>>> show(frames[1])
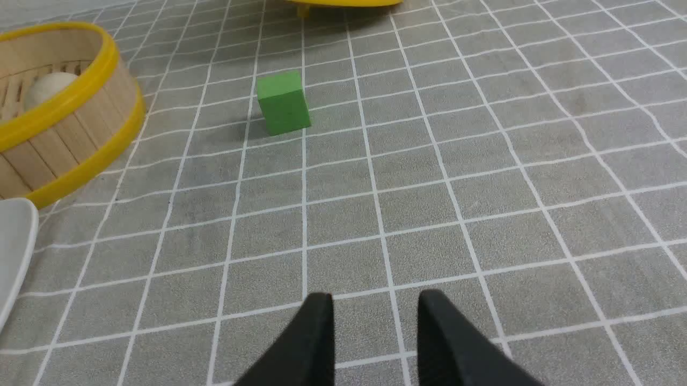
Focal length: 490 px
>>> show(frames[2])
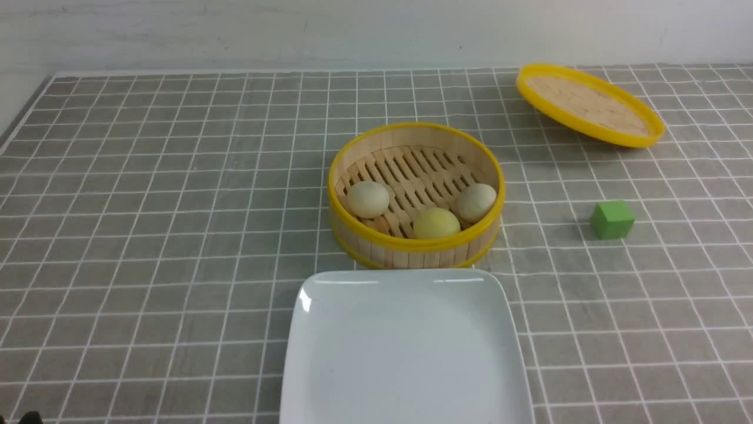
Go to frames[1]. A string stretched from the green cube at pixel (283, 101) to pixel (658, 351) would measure 0.295 m.
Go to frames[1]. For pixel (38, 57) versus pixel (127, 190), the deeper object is pixel (38, 57).
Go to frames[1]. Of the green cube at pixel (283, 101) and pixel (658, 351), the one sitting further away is the green cube at pixel (283, 101).
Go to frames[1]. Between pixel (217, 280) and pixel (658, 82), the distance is 0.351 m.
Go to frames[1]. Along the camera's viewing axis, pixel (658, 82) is 0.370 m out.
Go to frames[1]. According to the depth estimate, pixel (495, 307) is 0.251 m from the camera.
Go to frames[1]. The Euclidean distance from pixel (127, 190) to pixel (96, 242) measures 0.055 m.
